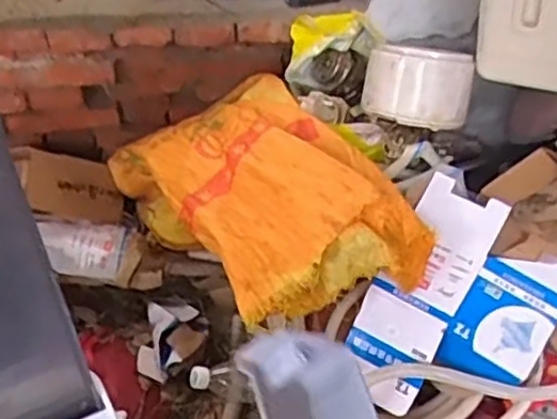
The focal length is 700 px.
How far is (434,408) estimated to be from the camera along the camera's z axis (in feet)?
3.69

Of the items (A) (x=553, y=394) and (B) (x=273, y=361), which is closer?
(B) (x=273, y=361)

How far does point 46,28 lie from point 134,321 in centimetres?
57.7

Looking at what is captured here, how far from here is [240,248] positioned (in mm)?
1119

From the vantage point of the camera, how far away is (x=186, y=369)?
130.9 cm

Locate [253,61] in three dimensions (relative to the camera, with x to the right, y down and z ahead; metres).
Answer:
(-0.048, -0.281, 1.332)

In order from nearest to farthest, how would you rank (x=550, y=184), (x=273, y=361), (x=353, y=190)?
(x=273, y=361) < (x=353, y=190) < (x=550, y=184)

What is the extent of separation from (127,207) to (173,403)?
0.41 metres

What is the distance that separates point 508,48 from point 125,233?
78.0 centimetres

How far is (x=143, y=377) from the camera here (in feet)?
4.25

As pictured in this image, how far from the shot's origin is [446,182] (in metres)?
1.17

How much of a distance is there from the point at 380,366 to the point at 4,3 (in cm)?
88.9

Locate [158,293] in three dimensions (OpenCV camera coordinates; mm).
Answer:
(-242, 169, 1405)

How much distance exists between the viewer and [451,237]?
114.0 centimetres

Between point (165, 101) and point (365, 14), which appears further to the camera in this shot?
point (165, 101)

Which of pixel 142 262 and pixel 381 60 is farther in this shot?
pixel 142 262

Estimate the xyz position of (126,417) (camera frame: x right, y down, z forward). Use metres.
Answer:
(-0.265, 0.362, 1.217)

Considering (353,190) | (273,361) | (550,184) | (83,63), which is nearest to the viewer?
(273,361)

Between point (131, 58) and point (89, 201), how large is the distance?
294 millimetres

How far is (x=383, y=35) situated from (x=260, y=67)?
0.783 feet

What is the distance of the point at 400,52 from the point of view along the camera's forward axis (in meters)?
1.14

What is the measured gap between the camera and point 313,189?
1.09 m

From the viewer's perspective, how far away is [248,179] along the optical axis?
116.1 cm
